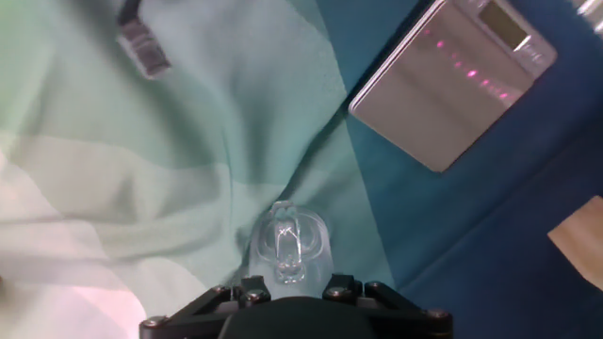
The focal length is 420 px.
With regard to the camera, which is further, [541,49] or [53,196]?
[53,196]

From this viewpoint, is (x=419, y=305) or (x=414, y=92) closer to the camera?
(x=414, y=92)

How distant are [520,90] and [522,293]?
25.0 centimetres

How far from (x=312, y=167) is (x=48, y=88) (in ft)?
0.689

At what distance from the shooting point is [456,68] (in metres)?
0.319

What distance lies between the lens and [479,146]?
0.369 metres

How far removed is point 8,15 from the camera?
0.939ft

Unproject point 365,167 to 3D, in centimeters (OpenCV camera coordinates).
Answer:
(5.3, 0.1, 37.0)

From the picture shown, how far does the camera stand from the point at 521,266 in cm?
44.8

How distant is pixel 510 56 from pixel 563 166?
0.135 meters

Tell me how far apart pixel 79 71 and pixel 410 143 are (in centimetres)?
25.7

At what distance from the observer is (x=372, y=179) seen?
1.239 ft

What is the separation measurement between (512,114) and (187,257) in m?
0.311

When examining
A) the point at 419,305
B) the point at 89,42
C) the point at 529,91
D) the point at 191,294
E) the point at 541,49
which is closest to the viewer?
the point at 89,42

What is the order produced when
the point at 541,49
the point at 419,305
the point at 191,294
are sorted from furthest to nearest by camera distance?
the point at 419,305, the point at 191,294, the point at 541,49

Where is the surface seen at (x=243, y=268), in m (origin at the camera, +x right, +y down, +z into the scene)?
(-0.057, 0.096, 0.398)

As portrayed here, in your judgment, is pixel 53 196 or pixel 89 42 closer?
pixel 89 42

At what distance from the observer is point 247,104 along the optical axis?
32.7 centimetres

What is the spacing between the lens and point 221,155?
1.152 ft

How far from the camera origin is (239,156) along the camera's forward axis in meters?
0.338

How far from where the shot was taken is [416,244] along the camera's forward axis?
1.382 feet

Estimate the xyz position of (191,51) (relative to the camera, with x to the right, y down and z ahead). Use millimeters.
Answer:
(-81, -82, 305)

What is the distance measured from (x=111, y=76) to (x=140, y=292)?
0.220m
